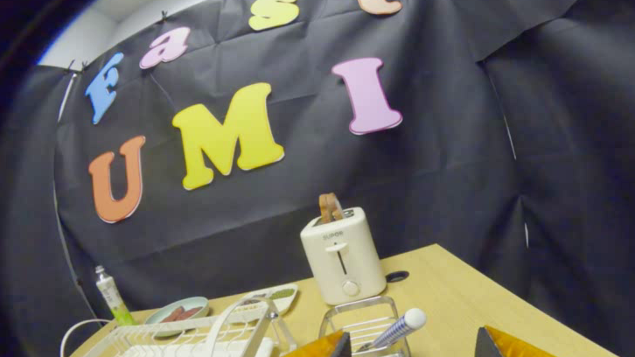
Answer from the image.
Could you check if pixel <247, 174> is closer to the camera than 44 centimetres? No.
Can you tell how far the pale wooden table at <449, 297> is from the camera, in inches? Somewhere near 13.4 inches.
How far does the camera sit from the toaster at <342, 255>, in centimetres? 44.9 centimetres or so.
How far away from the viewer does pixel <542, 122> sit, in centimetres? The camera is 57.3 centimetres from pixel <542, 122>.
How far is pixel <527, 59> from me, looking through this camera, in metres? 0.565 metres or so.
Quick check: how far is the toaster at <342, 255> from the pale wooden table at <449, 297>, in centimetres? Approximately 18.9 centimetres.
